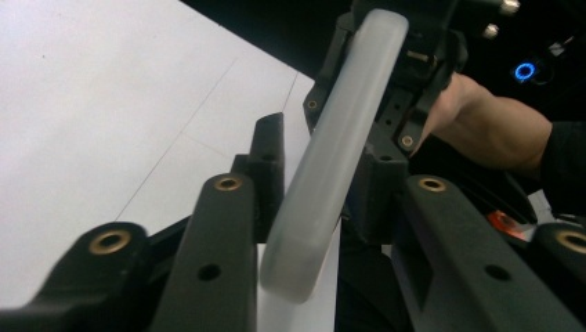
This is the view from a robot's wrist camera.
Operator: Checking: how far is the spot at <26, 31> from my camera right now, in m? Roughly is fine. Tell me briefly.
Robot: It's about 0.29 m away.
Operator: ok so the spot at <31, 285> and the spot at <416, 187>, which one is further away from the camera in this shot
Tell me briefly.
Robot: the spot at <31, 285>
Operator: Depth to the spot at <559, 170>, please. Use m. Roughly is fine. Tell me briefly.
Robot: It's about 0.37 m away.
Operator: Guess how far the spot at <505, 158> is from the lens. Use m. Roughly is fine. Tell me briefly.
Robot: About 0.39 m.
